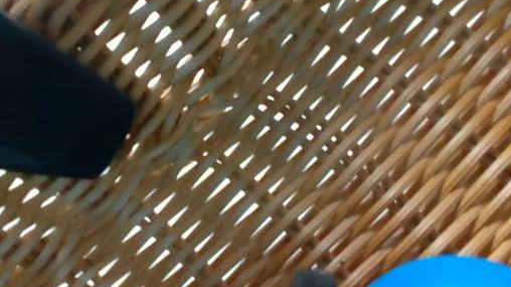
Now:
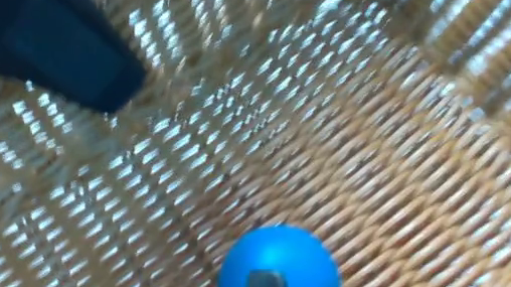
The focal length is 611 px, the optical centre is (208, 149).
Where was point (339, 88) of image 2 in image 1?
[441, 64]
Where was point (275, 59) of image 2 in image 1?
[335, 44]
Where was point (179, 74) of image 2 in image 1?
[196, 90]
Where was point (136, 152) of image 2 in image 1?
[157, 211]
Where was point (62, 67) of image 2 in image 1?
out of view
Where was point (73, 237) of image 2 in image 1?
out of view
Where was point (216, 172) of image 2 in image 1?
[278, 224]
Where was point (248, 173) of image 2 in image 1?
[326, 218]
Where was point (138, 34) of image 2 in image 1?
[116, 49]
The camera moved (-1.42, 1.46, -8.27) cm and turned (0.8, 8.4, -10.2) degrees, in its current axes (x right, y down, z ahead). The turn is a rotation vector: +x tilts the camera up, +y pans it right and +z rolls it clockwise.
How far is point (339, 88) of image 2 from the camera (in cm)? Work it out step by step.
Match in image 1: (441, 64)
Lens distortion: small
Without the rotation = (441, 64) rotated by (-0.8, -8.4, 10.2) degrees = (353, 109)
Disparity in y = 109 - 88 = 21 px
Pixels from centre = 109 - 149 = -40 px
Depth = (focal length * move down - pixels from centre * move ahead) / disparity = (611 * 1.46 - (-40) * (-8.27)) / 21 = (892.06 - 330.8) / 21 = 561.26 / 21 = 26.7 cm
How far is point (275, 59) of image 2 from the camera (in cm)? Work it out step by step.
Match in image 1: (335, 44)
Lens distortion: small
Without the rotation = (335, 44) rotated by (-0.8, -8.4, 10.2) degrees = (259, 71)
Disparity in x = 259 - 275 = -16 px
Pixels from centre = 259 - 208 = 51 px
Depth = (focal length * move right - pixels from centre * move ahead) / disparity = (611 * (-1.42) - 51 * (-8.27)) / (-16) = (-867.62 - (-421.77)) / (-16) = -445.85 / (-16) = 27.9 cm
